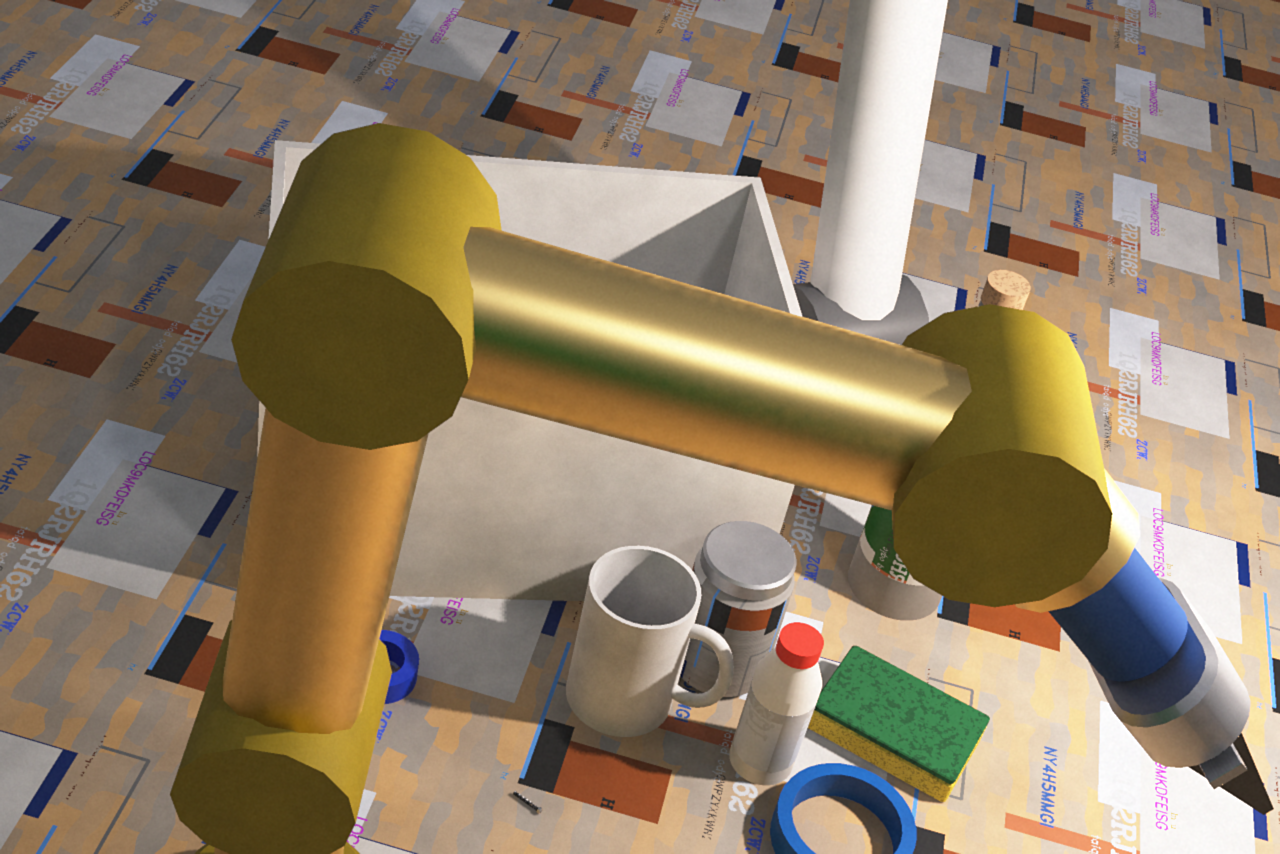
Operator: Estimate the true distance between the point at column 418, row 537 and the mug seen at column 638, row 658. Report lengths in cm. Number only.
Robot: 19
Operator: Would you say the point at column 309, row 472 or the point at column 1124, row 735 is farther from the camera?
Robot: point at column 1124, row 735
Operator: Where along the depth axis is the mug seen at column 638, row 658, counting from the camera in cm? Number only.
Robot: 118
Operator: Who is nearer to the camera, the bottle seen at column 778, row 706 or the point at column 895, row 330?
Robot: bottle seen at column 778, row 706
